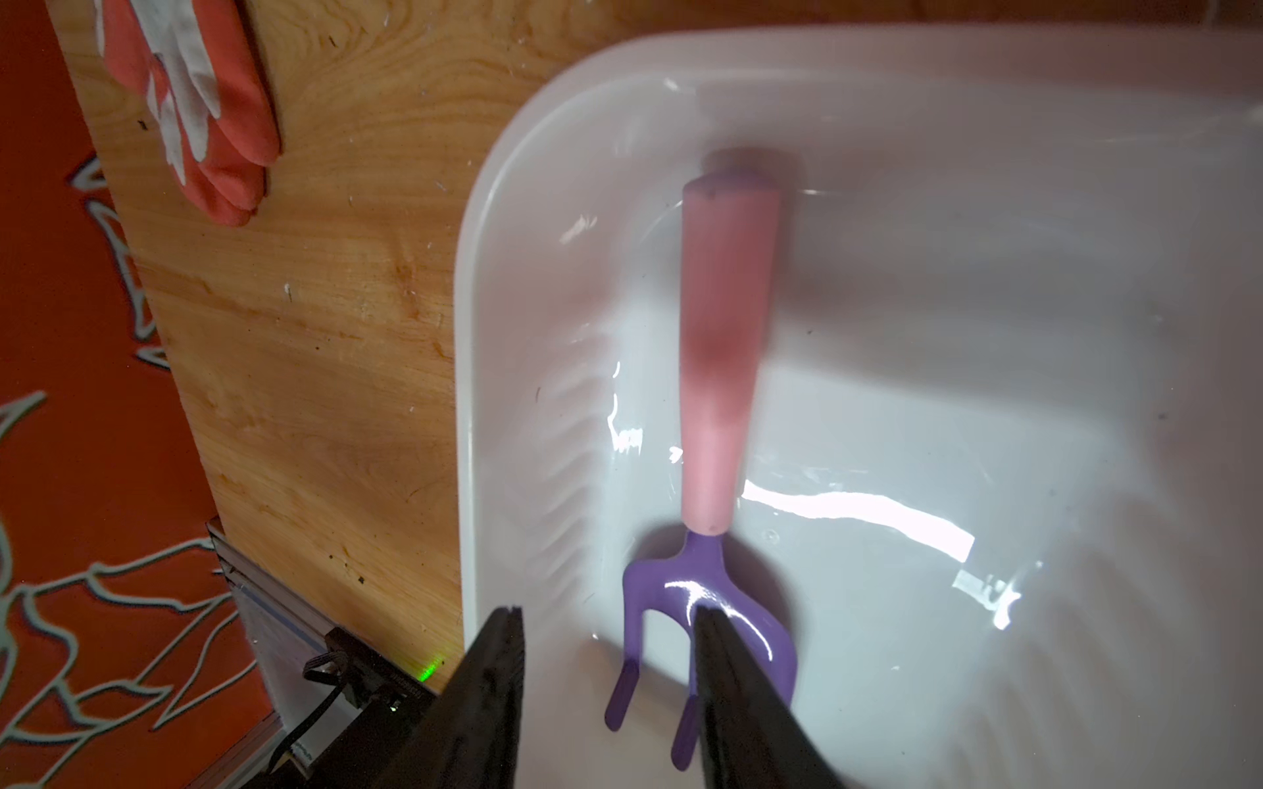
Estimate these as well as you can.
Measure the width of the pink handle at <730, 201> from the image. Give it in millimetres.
23 mm
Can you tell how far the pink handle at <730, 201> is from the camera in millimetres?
109 mm
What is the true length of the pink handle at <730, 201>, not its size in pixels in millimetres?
106 mm
